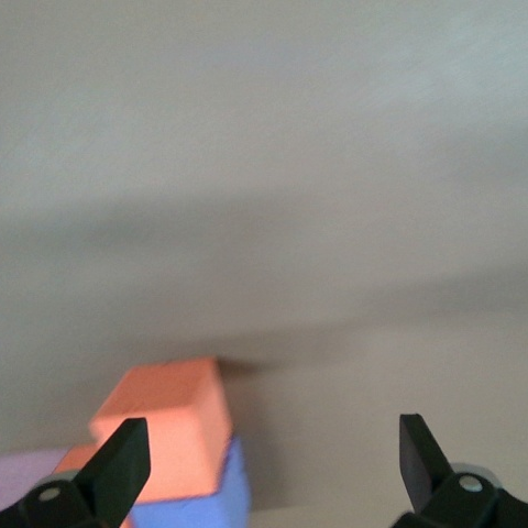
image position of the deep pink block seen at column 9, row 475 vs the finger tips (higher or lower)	lower
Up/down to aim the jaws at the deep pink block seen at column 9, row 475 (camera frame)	down
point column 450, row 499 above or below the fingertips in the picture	below
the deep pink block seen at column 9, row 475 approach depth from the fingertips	0.124 m
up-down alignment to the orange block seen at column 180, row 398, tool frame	down 0.030 m
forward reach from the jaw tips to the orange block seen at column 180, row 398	0.087 m
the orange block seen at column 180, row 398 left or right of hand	left
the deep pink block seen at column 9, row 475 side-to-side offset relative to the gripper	left 0.196 m
